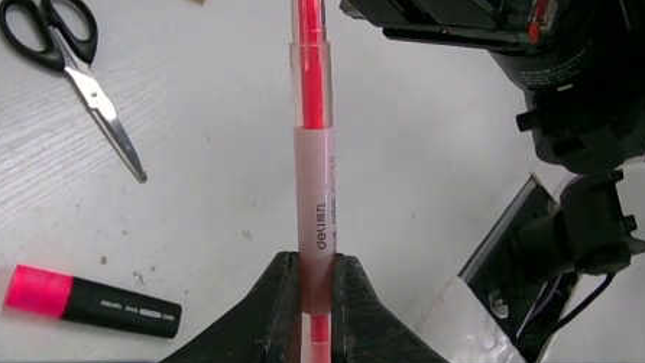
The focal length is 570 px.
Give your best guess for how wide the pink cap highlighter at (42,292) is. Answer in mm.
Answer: 24 millimetres
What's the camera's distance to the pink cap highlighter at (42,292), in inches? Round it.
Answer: 13 inches
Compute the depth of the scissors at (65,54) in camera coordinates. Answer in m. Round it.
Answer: 0.40 metres
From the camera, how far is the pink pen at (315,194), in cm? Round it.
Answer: 14 centimetres
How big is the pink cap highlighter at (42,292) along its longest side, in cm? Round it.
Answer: 10 centimetres
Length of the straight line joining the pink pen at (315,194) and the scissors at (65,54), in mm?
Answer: 343 millimetres
